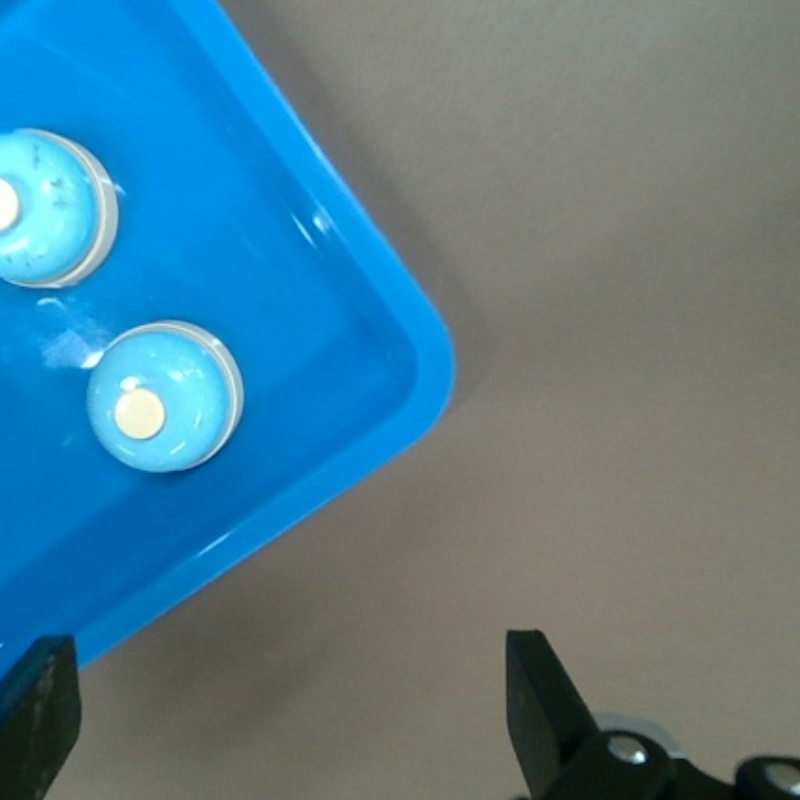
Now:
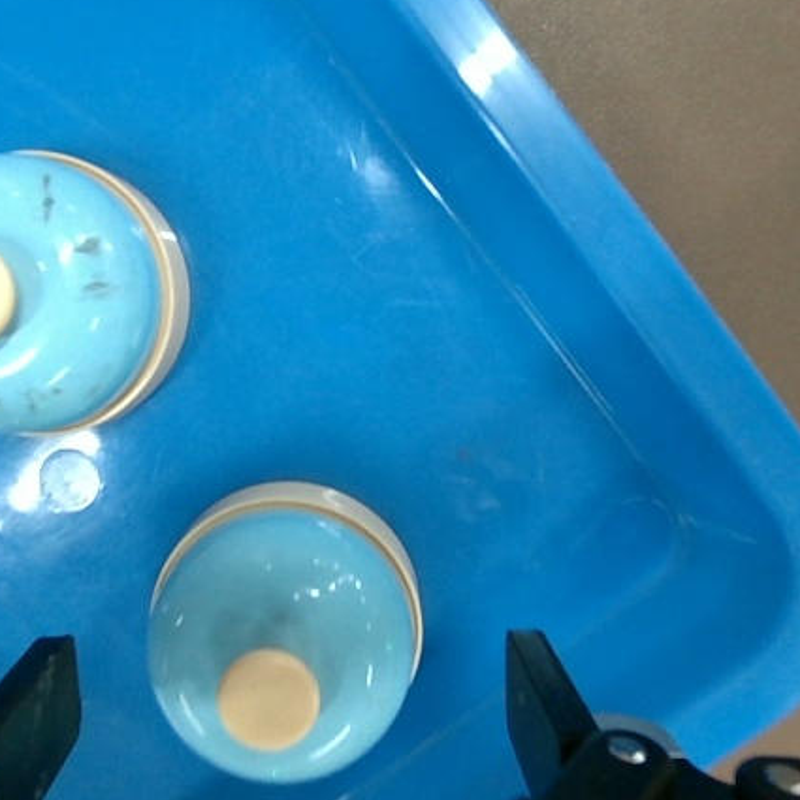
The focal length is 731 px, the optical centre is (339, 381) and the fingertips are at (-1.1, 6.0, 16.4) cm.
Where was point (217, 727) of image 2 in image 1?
[113, 425]
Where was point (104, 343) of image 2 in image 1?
[65, 233]
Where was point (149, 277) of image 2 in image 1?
[91, 201]
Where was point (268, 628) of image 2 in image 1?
[143, 380]
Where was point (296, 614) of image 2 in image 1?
[156, 374]
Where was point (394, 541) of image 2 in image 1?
[224, 353]
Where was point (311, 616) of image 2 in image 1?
[164, 376]
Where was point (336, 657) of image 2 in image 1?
[174, 396]
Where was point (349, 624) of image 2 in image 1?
[183, 381]
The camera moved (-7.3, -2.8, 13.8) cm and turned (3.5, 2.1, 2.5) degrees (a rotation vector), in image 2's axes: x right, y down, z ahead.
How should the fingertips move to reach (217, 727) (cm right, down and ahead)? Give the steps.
Same point in image 1: (113, 425)
Lens distortion: small
Without the rotation = (113, 425) rotated by (-3.5, -2.1, -2.5) degrees = (85, 481)
Parallax in y = 481 - 727 = -246 px
Pixels from centre = 481 - 381 = 100 px
Depth = (focal length · move down - pixels from centre · move ahead) / parallax = (731 · (-2.8) - 100 · 13.8) / (-246) = (-2046.8 - 1380) / (-246) = -3426.8 / (-246) = 13.9 cm
Right of the camera = (x - centre x) · depth / focal length = (217 - 339) · 13.9 / 731 = -2.3 cm
Down from the camera = (y - centre y) · depth / focal length = (727 - 381) · 13.9 / 731 = 6.6 cm
From the fingertips = (right, down, depth) - fingertips = (-2.3, 6.6, 13.9) - (-1.1, 6.0, 16.4) = (-1.2, 0.6, -2.5) cm
Would the fingertips close on that exact spot? maybe
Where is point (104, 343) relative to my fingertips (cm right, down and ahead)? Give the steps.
Same point in image 1: (65, 233)
Lens distortion: small
Without the rotation = (65, 233) rotated by (-3.5, -2.1, -2.5) degrees = (32, 290)
Parallax in x = 32 - 104 = -72 px
Pixels from centre = 32 - 339 = -307 px
Depth = (focal length · move right - pixels from centre · move ahead) / parallax = (731 · (-7.3) - (-307) · 13.8) / (-72) = (-5336.3 - (-4236.6)) / (-72) = -1099.7 / (-72) = 15.3 cm
Right of the camera = (x - centre x) · depth / focal length = (104 - 339) · 15.3 / 731 = -4.9 cm
Down from the camera = (y - centre y) · depth / focal length = (343 - 381) · 15.3 / 731 = -0.8 cm
From the fingertips = (right, down, depth) - fingertips = (-4.9, -0.8, 15.3) - (-1.1, 6.0, 16.4) = (-3.8, -6.8, -1.1) cm
Would the fingertips close on that exact spot? no
